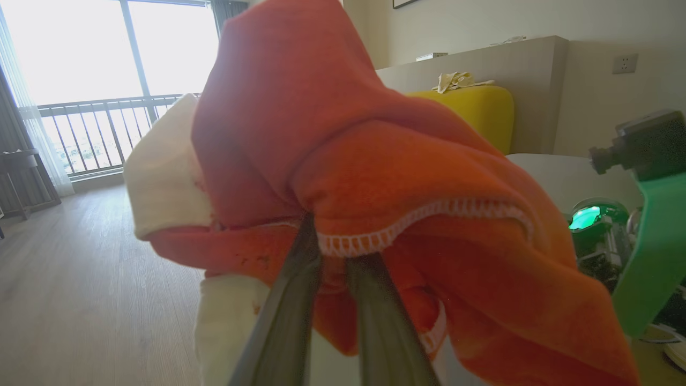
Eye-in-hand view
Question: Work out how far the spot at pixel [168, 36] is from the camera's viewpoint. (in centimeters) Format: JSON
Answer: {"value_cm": 283.4}

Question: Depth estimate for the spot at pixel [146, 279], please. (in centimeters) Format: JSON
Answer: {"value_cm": 107.1}

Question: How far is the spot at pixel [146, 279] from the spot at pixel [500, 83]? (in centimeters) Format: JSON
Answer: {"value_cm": 182.8}

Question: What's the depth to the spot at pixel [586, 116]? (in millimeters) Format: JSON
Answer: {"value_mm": 1221}

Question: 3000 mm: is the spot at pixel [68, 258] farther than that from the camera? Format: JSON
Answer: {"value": false}

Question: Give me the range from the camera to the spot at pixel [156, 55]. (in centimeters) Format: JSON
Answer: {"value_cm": 281.3}

